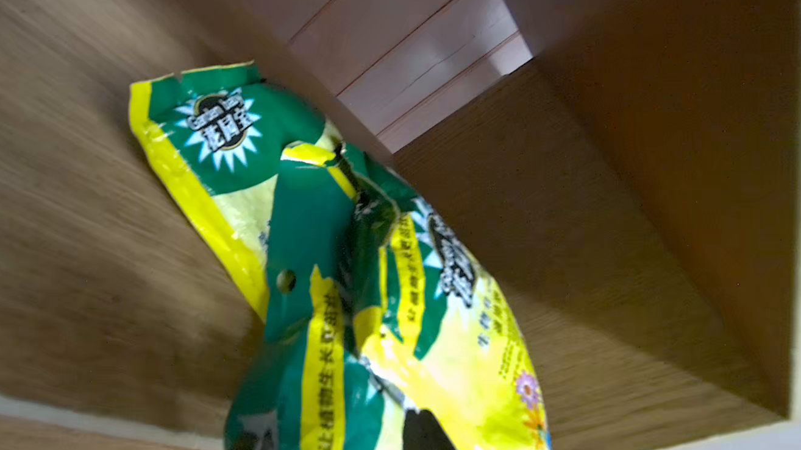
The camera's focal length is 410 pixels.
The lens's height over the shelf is 12cm.
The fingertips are 5cm off the shelf.
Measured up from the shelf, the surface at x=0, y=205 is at 0cm.
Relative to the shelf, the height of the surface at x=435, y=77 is 6cm.
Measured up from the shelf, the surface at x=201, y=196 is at 2cm.
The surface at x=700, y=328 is 13cm above the shelf.
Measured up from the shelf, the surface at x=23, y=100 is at 0cm.
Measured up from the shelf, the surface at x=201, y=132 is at 3cm.
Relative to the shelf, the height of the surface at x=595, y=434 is 7cm.
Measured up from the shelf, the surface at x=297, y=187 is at 3cm.
